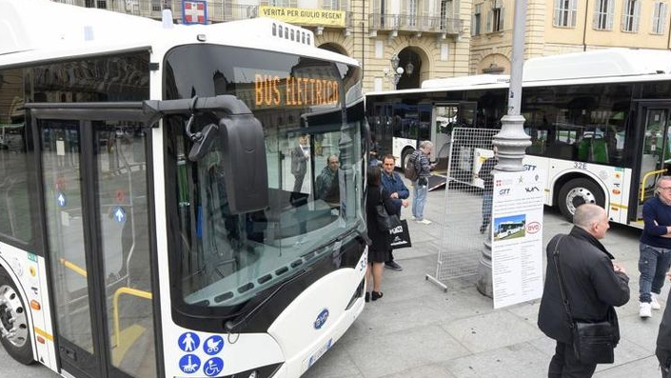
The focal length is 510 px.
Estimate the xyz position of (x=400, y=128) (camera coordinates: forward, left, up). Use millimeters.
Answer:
(18028, -2227, 2101)

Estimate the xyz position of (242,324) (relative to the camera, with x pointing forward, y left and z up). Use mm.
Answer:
(3128, 581, -839)

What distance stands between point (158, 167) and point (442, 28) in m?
31.8

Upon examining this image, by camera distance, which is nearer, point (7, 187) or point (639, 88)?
point (7, 187)

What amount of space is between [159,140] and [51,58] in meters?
1.33

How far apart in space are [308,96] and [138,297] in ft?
6.01

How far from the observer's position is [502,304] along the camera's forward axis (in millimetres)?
6173

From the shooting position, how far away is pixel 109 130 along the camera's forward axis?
3.18 m

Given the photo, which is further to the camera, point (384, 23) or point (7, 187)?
point (384, 23)

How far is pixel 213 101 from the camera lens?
260 centimetres

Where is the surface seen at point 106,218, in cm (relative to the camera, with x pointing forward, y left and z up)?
(332, 151, -19)

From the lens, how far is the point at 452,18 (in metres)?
32.5

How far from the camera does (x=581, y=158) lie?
10551 mm

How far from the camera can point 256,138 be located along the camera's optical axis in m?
2.49

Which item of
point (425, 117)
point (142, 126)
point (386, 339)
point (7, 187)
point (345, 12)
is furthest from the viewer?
point (345, 12)

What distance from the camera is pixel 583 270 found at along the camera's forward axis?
3416mm

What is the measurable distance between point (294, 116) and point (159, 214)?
1.25m

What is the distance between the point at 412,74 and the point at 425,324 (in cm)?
3300

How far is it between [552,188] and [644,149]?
2207 mm

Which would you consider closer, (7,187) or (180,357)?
(180,357)

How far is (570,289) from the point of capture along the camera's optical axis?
11.5ft

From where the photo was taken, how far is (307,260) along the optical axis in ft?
12.6

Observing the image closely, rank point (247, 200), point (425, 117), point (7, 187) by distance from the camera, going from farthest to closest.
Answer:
point (425, 117) → point (7, 187) → point (247, 200)
